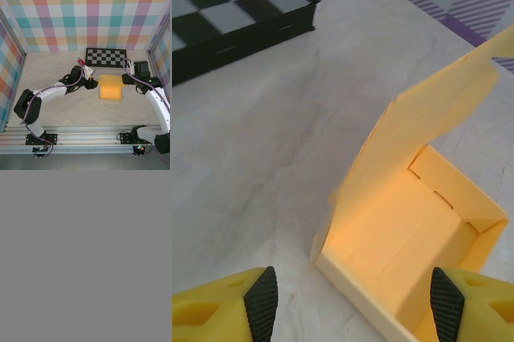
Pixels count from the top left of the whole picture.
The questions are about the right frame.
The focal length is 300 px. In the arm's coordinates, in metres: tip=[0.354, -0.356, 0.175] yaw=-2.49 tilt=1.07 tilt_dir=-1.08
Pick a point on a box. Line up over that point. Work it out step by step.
Box: at (405, 242)
Where the gripper would land: (295, 334)
Gap right in the picture: about 0.094 m
Gap up in the picture: about 0.077 m
Picture right, in the arm's axes = (cos(yaw), sin(yaw)) = (cos(-2.49), sin(-2.49)) = (-0.795, -0.606)
Picture up, in the arm's axes = (-sin(yaw), cos(yaw)) = (0.606, -0.795)
Move = gap right * picture right + gap up * picture up = 0.094 * (-0.795, -0.606) + 0.077 * (0.606, -0.795) = (-0.028, -0.118) m
Goal = tip + move = (0.354, -0.356) + (-0.028, -0.118) = (0.326, -0.474) m
Distance to move = sqrt((-0.028)^2 + (-0.118)^2) = 0.121 m
Lined up before the move (within 0.02 m)? 0.121 >= 0.02, so no
